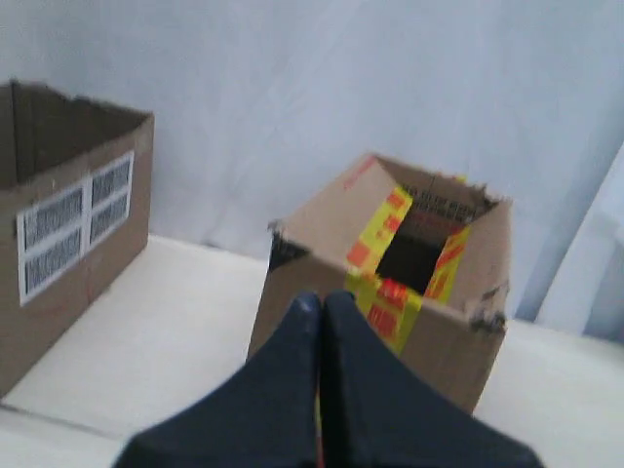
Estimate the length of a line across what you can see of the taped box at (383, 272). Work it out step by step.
Real span: about 17.1 cm
Edge pixels: (273, 244), (503, 303)
Span in the image = sqrt((503 - 273)^2 + (303 - 244)^2) = 237 px
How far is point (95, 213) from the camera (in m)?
0.537
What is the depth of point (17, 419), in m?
0.430
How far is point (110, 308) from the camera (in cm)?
59.1
